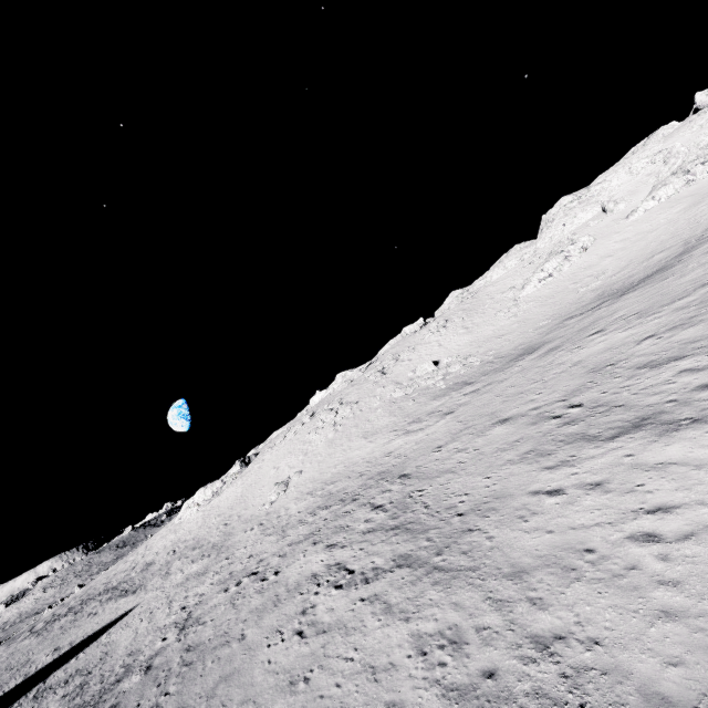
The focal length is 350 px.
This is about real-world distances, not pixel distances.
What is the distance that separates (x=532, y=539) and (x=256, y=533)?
85.2ft

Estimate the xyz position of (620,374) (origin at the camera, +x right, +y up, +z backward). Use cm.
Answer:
(1260, -97, -1677)

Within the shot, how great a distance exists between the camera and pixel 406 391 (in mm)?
40344

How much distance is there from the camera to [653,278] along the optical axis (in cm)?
2828

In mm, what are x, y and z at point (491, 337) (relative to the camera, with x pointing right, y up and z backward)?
(16377, 1907, -42094)

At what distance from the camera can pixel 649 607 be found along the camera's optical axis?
23.9 ft

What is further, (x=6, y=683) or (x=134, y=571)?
(x=134, y=571)

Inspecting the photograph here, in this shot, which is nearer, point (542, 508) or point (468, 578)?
point (468, 578)

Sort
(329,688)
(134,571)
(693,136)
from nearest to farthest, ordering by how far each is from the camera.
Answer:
(329,688) < (134,571) < (693,136)

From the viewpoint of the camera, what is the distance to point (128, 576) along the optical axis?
132 feet

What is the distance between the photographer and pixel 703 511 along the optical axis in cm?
853

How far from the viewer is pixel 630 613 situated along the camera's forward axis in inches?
291

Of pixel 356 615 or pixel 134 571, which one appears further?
pixel 134 571

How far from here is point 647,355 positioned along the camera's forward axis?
16766mm

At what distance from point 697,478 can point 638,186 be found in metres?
59.8

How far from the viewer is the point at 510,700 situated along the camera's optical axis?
7.07m

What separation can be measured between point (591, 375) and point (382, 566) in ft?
46.5

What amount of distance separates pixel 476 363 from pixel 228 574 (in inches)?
1145

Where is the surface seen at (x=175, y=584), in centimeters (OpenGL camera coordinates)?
(-1516, -1958, -3005)

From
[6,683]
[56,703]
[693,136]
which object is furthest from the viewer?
[693,136]

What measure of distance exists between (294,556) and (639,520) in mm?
16505

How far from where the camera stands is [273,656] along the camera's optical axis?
12234 mm

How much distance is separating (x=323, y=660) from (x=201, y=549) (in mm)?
30065
